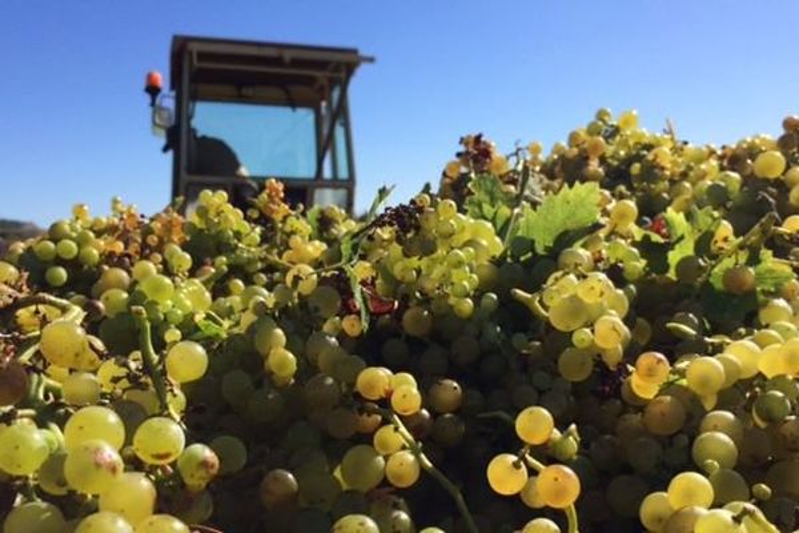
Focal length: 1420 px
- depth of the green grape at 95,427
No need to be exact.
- 15 in
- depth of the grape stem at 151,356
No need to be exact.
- 17 in
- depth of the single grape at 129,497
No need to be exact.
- 14 in
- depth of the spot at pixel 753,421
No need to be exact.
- 18 in
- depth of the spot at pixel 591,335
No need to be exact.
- 18 in
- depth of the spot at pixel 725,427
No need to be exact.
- 17 in
